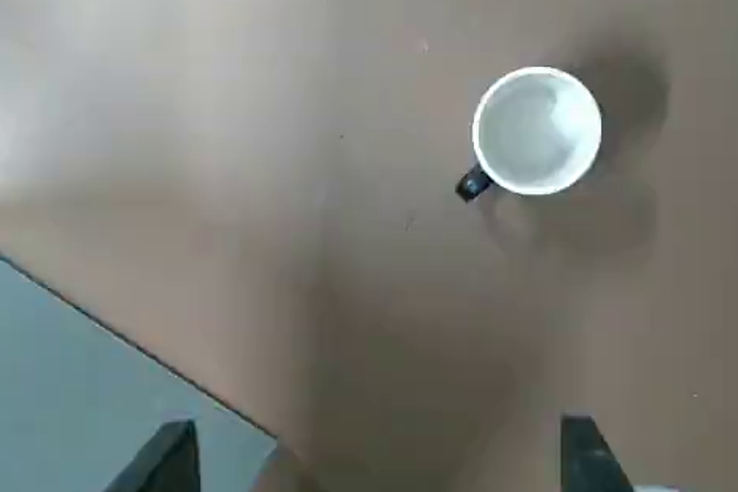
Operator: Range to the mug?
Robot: About 21.2in
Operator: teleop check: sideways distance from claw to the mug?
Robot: Right by 4.4in
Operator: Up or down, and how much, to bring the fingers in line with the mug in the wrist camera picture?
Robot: Up by 3.5in
